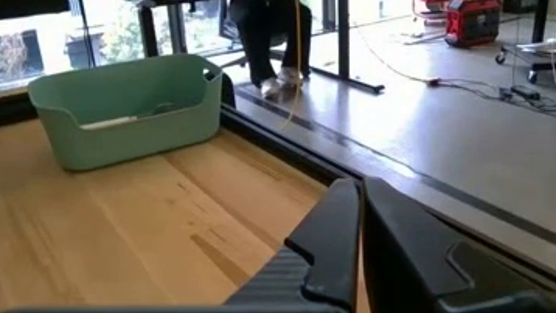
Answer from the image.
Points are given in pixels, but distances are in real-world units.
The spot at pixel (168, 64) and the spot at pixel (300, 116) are 2.3 metres apart.
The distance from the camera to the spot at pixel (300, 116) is 3.0 metres.
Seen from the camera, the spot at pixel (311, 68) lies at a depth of 3.8 metres.
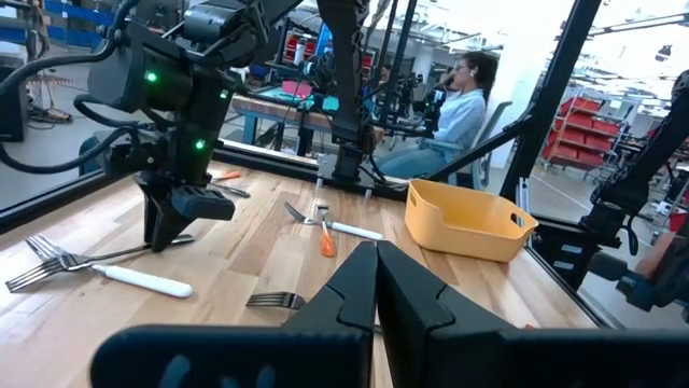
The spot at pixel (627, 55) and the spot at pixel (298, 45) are 4.1 metres apart.
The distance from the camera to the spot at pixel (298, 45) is 3.1 metres.
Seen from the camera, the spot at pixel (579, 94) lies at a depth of 4.5 metres.
